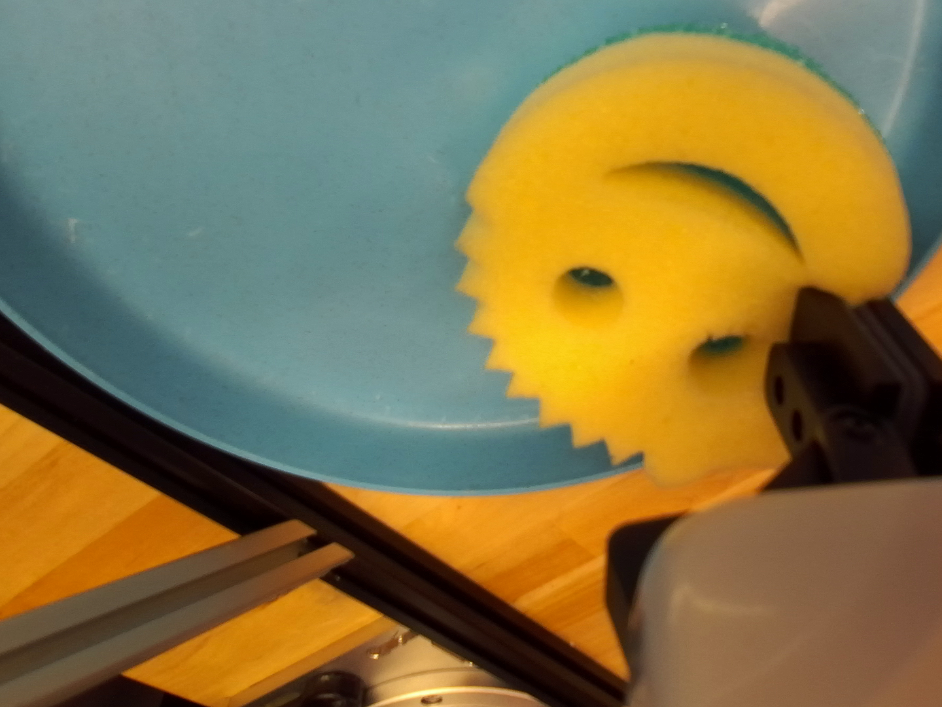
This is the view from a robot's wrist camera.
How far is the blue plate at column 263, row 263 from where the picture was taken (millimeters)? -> I'd estimate 187 mm.
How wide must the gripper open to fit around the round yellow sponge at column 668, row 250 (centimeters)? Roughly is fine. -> About 7 cm across.
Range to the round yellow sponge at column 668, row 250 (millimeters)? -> The round yellow sponge at column 668, row 250 sits about 146 mm away.
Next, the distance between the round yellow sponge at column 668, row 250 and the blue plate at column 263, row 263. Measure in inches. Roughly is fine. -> Somewhere around 4 in.
